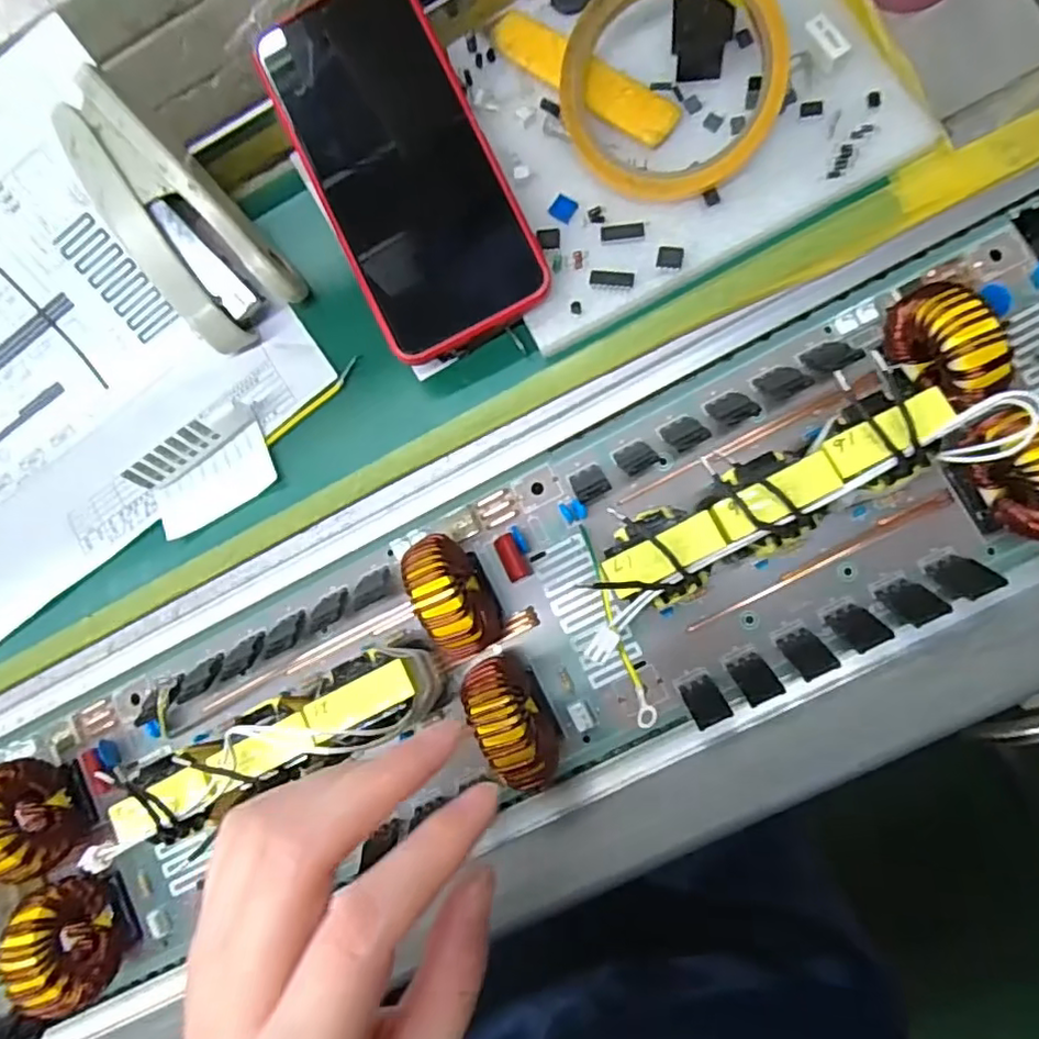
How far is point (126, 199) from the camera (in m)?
0.291
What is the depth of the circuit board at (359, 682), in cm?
29.1
